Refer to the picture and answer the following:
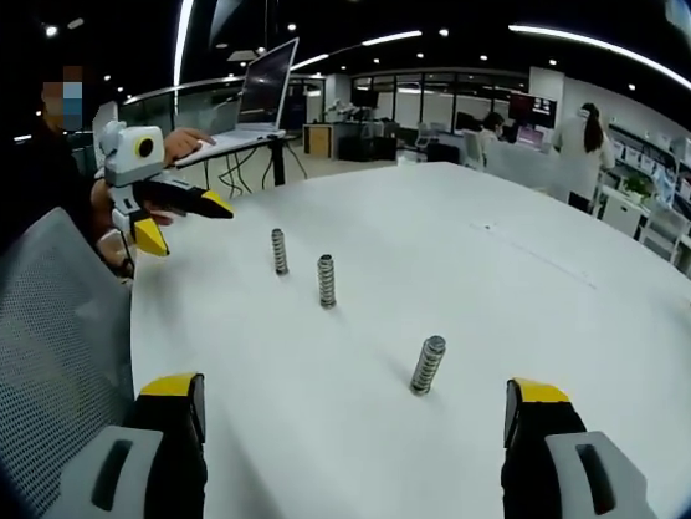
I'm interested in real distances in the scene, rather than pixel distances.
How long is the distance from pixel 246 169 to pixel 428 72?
4.601 m

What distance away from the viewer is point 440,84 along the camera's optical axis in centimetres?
477.4

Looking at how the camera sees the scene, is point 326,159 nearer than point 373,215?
No

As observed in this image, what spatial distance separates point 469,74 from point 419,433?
651.0 cm

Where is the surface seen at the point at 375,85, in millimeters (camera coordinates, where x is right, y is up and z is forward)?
(734, 4343, 5500)

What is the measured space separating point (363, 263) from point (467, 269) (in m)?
0.144

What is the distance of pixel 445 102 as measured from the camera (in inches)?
193.28

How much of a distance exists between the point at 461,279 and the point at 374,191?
379 millimetres

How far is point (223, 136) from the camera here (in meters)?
0.654

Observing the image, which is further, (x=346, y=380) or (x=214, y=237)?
(x=214, y=237)

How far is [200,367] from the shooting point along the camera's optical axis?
0.196 metres

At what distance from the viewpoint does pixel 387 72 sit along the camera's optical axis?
5.226 metres

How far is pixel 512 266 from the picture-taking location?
0.338 metres

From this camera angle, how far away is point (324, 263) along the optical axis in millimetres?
244

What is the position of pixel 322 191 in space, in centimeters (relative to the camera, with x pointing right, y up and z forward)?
(-5.6, 16.7, 62.5)

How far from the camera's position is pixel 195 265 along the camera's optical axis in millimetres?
339

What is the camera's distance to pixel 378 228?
17.30 inches

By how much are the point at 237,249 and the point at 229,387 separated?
0.241 m

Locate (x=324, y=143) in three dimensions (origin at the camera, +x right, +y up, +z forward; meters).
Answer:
(-0.412, 2.298, 4.872)

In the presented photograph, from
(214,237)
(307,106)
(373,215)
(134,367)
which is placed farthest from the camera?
(307,106)

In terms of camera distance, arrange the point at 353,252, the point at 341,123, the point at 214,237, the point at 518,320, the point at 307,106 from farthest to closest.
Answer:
the point at 307,106 > the point at 341,123 > the point at 214,237 > the point at 353,252 > the point at 518,320

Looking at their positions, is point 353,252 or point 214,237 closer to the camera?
point 353,252

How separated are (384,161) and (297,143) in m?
2.163
